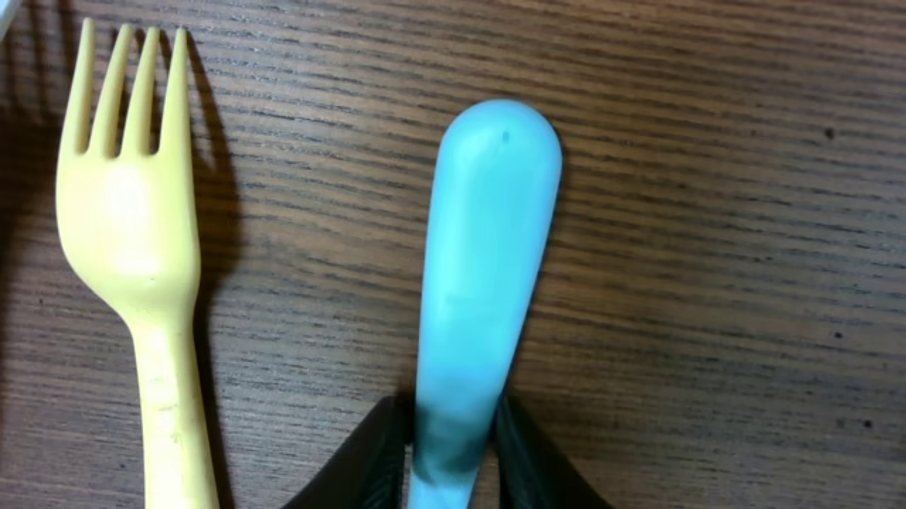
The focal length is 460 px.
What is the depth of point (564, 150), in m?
0.09
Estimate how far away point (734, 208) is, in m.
0.09
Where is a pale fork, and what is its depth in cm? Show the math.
Location: (128, 226)
Edge pixels: (73, 269), (199, 260)
Size in pixels = √((199 − 73)² + (269 − 260)²) = 126 px
Real size ≈ 2.3 cm
Depth = focal length × real size ÷ size in pixels = 460 × 2.3 ÷ 126 = 8.4 cm
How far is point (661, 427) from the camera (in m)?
0.10
